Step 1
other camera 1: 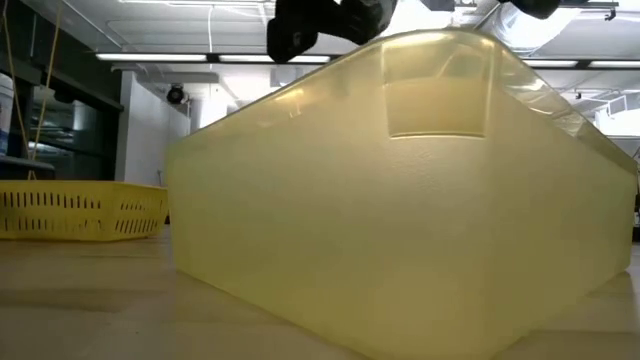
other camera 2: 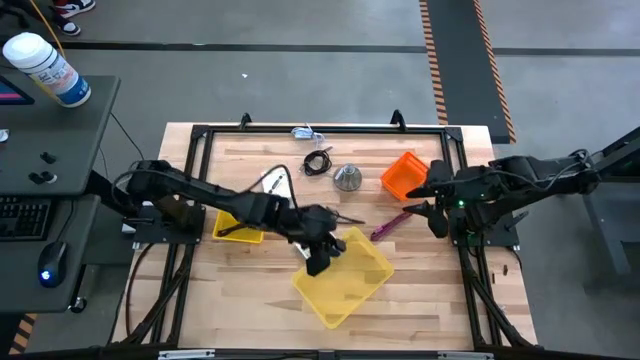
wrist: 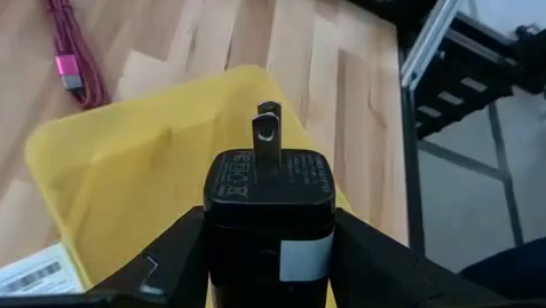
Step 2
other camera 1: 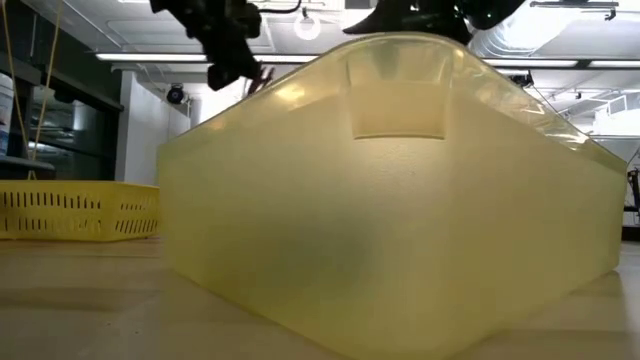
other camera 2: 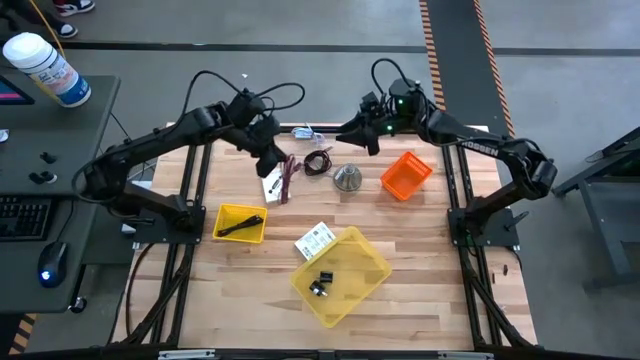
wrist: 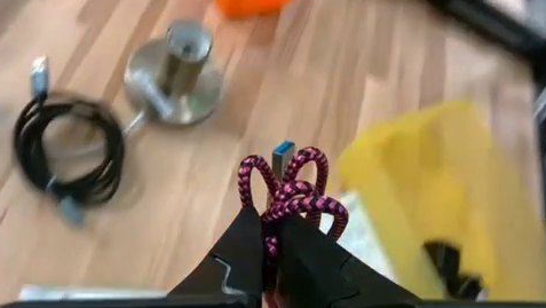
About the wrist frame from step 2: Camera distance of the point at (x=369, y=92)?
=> That's 50.6 cm.
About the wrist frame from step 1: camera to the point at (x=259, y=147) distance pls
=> About 9.5 cm from the camera.
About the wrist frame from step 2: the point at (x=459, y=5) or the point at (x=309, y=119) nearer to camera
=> The point at (x=309, y=119) is the nearer one.
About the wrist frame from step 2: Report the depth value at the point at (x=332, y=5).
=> It's 54.1 cm away.
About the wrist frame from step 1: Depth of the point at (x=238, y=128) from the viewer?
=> Roughly 35.0 cm.
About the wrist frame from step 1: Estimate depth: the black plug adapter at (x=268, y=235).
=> Estimated at 8.7 cm.
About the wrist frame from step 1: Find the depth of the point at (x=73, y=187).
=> Looks like 26.4 cm.
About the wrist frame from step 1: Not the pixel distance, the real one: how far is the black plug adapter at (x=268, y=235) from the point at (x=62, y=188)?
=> Roughly 23.1 cm.
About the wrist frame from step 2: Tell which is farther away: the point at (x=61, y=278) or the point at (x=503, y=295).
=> The point at (x=503, y=295), by depth.
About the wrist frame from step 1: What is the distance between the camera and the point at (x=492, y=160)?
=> The depth is 211.3 cm.
